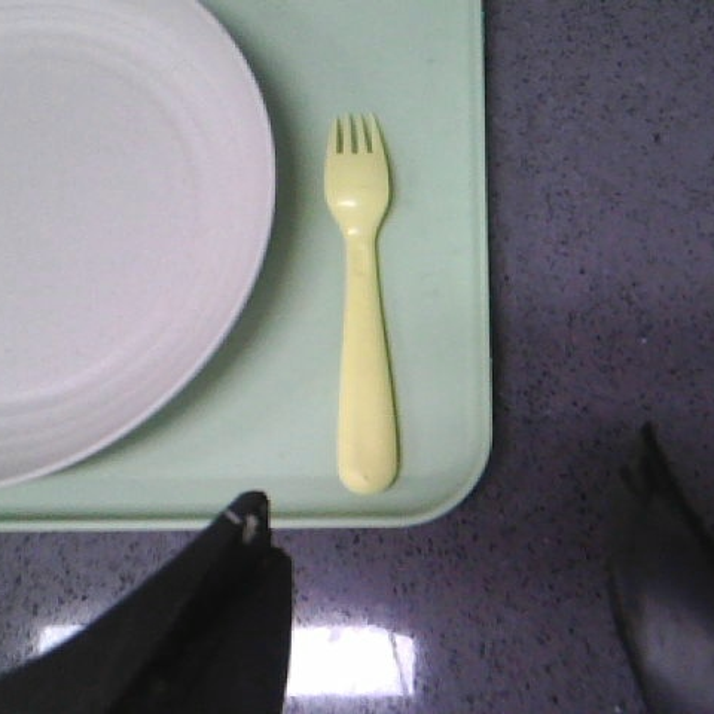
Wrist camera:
If the image were cropped to keep only x < width / 2, would the part of the plate seen at (x=116, y=152) be cut out?
Options: no | yes
Answer: no
Viewed in portrait after an anticlockwise quarter-turn, does the plate seen at (x=116, y=152) lie toward the top or bottom?
Options: bottom | top
Answer: bottom
